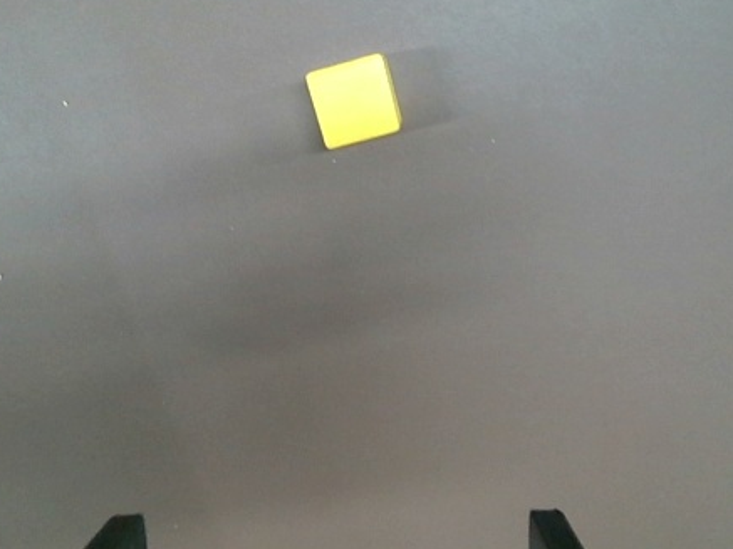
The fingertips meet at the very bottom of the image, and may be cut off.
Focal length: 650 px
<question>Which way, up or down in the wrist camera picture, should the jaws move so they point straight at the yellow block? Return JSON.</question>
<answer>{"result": "up"}</answer>
